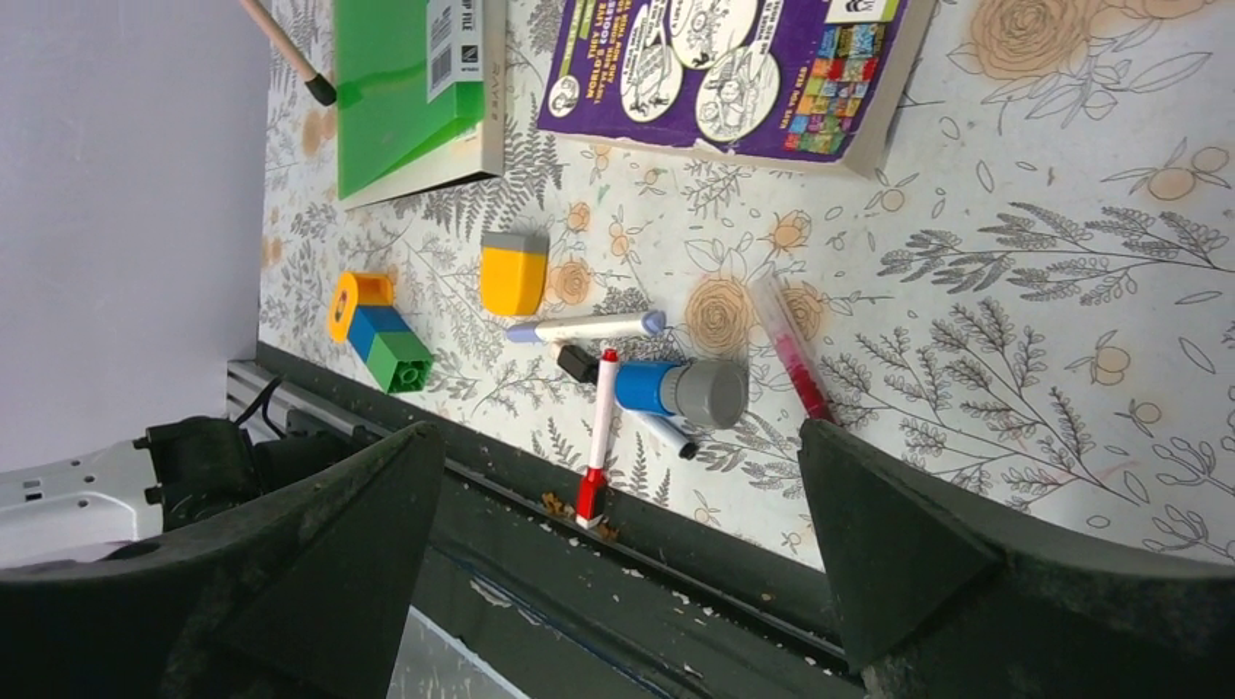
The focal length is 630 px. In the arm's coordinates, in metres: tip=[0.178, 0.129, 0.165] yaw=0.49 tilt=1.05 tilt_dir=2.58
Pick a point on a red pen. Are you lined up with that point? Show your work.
Red pen: at (589, 506)
Going straight down, the gripper lands at: (873, 390)
Error right in the image: about -0.159 m
Error up in the image: about -0.073 m
Image right, in the arm's axes = (cos(yaw), sin(yaw)) = (cos(0.49), sin(0.49)) = (0.882, 0.471)
Image up, in the arm's axes = (-sin(yaw), cos(yaw)) = (-0.471, 0.882)
Move = error right * image right + error up * image up = -0.159 * (0.882, 0.471) + (-0.073) * (-0.471, 0.882) = (-0.106, -0.139) m
New position = tip + move = (0.178, 0.129) + (-0.106, -0.139) = (0.072, -0.010) m
Distance to move = sqrt((-0.106)^2 + (-0.139)^2) = 0.175 m
Lined up (within 0.02 m)? 0.175 >= 0.02, so no
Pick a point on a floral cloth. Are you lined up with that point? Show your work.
Floral cloth: at (1009, 277)
Going straight down, the gripper lands at: (873, 390)
Error right in the image: about 0.051 m
Error up in the image: about 0.045 m
Image right, in the arm's axes = (cos(yaw), sin(yaw)) = (cos(0.49), sin(0.49)) = (0.882, 0.471)
Image up, in the arm's axes = (-sin(yaw), cos(yaw)) = (-0.471, 0.882)
Move = error right * image right + error up * image up = 0.051 * (0.882, 0.471) + 0.045 * (-0.471, 0.882) = (0.024, 0.064) m
New position = tip + move = (0.178, 0.129) + (0.024, 0.064) = (0.202, 0.193) m
Distance to move = sqrt(0.024^2 + 0.064^2) = 0.068 m
Lined up (within 0.02 m)? 0.068 >= 0.02, so no
